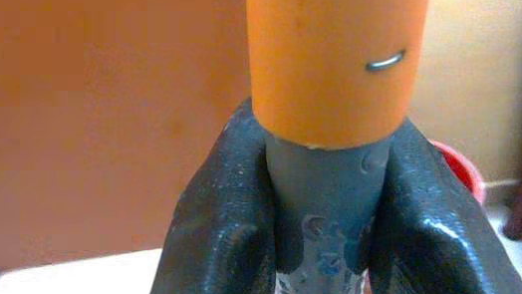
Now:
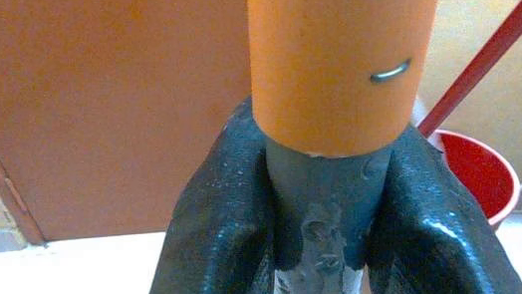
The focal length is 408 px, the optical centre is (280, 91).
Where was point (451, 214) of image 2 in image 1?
on the gripper
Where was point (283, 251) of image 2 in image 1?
on the gripper
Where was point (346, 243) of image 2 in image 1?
on the gripper
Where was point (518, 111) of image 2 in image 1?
[478, 112]
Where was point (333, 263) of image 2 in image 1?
on the gripper
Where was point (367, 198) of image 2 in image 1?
on the gripper
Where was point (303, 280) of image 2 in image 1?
on the gripper
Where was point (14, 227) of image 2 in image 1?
out of view
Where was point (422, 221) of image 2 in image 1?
on the gripper
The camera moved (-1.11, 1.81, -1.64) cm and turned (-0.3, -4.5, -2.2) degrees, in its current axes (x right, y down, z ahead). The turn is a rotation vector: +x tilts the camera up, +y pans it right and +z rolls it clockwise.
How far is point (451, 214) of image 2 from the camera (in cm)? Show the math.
Same point in image 1: it moves with the camera, so can't triangulate
Depth by eye ≈ 6.0 cm
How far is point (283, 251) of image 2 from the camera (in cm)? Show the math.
Same point in image 1: it moves with the camera, so can't triangulate
Depth by eye ≈ 7.5 cm
